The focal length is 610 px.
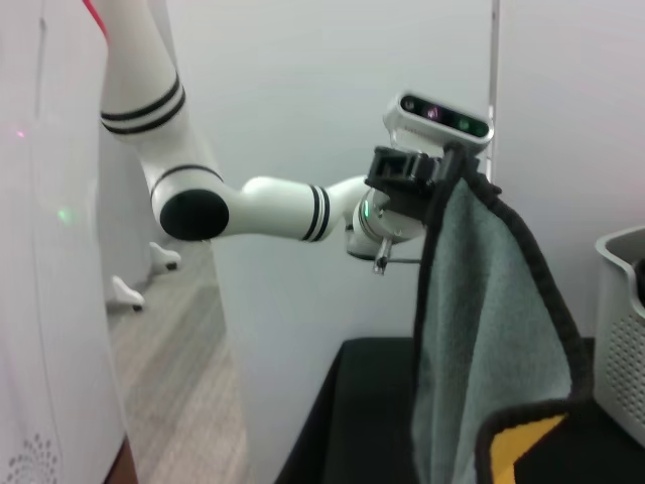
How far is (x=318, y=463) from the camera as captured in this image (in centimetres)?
88.9

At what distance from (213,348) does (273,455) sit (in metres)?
1.215

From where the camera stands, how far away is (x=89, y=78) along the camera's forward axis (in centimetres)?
32.4

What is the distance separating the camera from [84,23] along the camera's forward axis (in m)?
0.318

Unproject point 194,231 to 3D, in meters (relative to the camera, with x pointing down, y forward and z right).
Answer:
(-0.010, 0.506, -0.112)

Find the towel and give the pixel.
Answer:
(484,323)

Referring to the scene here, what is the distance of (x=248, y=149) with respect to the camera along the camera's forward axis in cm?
77.6

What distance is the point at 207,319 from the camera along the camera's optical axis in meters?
2.336

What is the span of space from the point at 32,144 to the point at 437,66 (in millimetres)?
526

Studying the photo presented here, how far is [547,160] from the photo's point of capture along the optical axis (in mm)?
739

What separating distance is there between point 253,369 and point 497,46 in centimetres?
55.4

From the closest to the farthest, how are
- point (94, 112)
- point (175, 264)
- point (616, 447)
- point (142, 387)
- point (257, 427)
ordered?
point (94, 112), point (616, 447), point (257, 427), point (142, 387), point (175, 264)

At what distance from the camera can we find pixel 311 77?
28.72 inches

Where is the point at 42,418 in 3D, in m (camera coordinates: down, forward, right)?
(0.080, 0.282, -0.131)

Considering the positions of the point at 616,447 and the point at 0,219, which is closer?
the point at 0,219

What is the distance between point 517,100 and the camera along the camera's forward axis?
0.712 metres

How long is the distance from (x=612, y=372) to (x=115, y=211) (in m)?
2.261

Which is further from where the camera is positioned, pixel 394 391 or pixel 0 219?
pixel 394 391
